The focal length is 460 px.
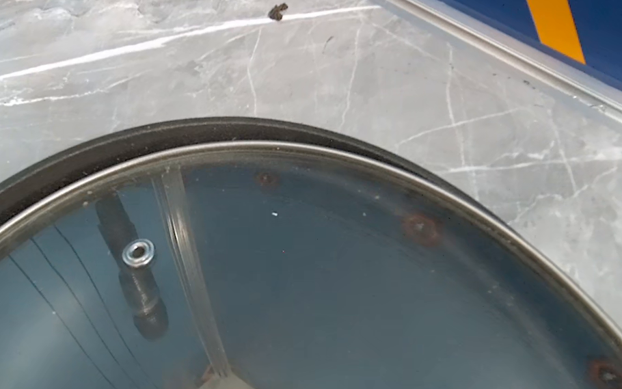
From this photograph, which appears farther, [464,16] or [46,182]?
[464,16]

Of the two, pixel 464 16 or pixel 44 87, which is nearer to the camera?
pixel 44 87

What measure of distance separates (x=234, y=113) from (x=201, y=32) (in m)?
0.051

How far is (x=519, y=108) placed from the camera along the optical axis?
0.222 m

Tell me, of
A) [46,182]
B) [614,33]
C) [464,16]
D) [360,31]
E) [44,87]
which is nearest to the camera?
[46,182]

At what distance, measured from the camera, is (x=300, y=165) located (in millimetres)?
176

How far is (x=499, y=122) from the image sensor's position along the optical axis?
21.7cm

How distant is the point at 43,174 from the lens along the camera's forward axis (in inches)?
6.13

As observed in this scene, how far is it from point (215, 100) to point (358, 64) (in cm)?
7.0

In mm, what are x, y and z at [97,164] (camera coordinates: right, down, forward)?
(-82, -11, 164)

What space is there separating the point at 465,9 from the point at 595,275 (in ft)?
0.654

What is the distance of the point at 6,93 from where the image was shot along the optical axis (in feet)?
0.629

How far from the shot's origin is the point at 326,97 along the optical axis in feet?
0.699

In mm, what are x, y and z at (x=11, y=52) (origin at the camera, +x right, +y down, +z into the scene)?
(-146, -64, 204)

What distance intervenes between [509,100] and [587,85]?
0.111 metres

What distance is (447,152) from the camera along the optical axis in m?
0.205

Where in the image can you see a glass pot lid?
(372, 307)

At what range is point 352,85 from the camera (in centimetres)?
21.8
